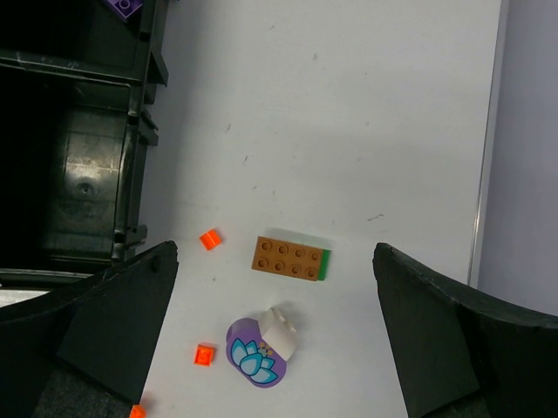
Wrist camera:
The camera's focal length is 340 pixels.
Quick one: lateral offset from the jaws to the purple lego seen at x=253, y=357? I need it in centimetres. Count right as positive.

-2.5

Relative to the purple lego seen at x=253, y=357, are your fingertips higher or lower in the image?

higher

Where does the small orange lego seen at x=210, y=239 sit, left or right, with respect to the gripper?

left

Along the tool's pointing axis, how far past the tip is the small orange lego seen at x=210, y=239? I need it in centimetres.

10.9

